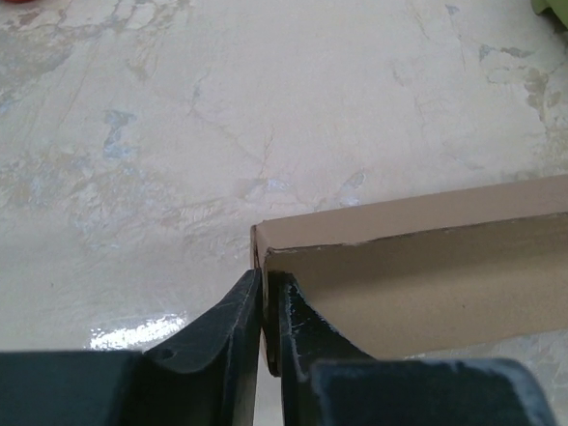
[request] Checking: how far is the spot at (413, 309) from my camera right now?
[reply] Roughly 15.6 cm from the viewpoint.
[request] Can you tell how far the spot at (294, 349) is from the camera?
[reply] Depth: 7.7 cm.
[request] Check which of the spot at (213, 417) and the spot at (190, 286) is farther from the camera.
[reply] My answer is the spot at (190, 286).
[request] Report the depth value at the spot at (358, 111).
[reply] 40.3 cm or so.
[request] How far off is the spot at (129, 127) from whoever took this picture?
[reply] Maybe 37.8 cm.
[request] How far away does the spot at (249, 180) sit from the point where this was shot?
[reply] 36.6 cm or so.
